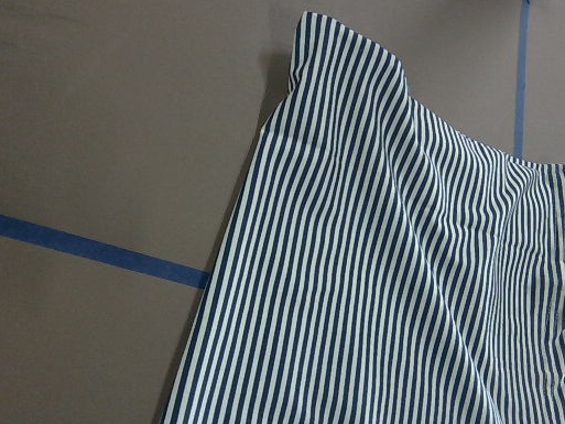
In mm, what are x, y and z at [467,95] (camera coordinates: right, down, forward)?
(151, -95, 415)

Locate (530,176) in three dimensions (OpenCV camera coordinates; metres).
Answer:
(0.202, -0.029, 0.414)

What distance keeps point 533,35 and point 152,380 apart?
0.443 metres

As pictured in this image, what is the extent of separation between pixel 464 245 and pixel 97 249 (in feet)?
0.790

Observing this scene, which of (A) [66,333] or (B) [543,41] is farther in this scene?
(B) [543,41]

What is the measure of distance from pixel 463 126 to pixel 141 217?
264 mm

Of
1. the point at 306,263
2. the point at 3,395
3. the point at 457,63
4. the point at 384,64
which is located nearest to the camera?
the point at 3,395

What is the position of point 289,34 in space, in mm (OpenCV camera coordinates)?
(5, -123, 353)

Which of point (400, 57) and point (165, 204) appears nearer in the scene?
point (165, 204)

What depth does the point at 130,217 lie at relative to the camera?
0.279m

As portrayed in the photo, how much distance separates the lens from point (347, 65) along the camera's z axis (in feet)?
1.094

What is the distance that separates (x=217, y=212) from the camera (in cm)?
30.1

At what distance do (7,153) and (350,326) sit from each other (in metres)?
0.212

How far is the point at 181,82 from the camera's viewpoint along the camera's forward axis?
1.019 feet

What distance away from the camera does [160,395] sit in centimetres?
26.4

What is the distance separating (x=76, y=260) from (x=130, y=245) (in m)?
0.028

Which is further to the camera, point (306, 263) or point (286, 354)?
point (306, 263)

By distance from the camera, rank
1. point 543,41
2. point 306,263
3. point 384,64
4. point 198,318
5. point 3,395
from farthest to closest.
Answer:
1. point 543,41
2. point 384,64
3. point 306,263
4. point 198,318
5. point 3,395

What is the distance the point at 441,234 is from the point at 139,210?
0.200m

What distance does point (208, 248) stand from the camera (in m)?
0.294

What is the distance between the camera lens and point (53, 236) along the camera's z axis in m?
0.261

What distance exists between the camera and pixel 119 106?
29.1 cm

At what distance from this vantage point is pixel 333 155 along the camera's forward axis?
12.85 inches
